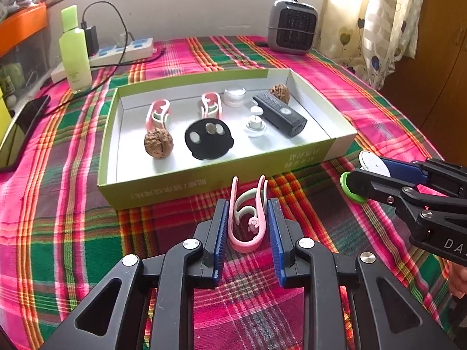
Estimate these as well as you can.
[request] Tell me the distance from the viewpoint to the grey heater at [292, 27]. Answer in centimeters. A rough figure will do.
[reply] 39 centimeters
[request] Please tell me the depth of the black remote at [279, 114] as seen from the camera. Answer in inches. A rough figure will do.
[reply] 8 inches
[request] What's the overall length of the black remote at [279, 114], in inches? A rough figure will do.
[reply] 3 inches
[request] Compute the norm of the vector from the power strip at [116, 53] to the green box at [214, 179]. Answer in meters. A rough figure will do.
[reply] 0.36 meters
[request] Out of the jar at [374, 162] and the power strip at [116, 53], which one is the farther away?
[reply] The power strip
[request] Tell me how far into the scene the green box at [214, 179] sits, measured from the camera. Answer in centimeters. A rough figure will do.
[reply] 15 centimeters
